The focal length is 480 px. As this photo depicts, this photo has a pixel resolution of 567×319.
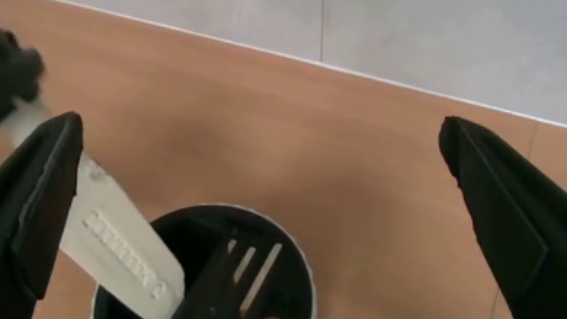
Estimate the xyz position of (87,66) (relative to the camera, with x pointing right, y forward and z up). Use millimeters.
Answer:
(-372, 865, 177)

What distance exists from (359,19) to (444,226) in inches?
12.41

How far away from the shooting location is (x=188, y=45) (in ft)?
2.865

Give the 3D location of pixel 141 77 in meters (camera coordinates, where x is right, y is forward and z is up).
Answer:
(-0.256, 0.832, 0.147)

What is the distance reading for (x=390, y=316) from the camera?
1.742ft

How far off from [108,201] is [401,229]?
42.6 centimetres

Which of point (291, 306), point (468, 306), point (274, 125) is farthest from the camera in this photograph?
point (274, 125)

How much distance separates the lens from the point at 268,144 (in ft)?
2.318

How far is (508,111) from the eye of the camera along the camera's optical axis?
0.716 metres

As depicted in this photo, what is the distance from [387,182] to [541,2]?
0.279m

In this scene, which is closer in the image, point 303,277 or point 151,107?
point 303,277

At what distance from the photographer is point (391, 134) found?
70.8 centimetres

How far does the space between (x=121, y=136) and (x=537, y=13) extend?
590mm

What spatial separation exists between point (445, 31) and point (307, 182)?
0.907 feet

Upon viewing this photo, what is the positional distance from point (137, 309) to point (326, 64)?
1.965 feet

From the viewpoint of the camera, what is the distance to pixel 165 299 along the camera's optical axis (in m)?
0.303

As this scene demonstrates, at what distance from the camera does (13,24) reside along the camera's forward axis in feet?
3.160

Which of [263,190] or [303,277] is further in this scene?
[263,190]

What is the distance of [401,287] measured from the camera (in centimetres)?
55.3

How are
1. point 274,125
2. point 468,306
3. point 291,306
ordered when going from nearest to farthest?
point 291,306
point 468,306
point 274,125

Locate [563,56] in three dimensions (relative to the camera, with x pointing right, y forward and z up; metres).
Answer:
(0.343, 0.624, 0.129)

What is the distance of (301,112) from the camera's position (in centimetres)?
74.8
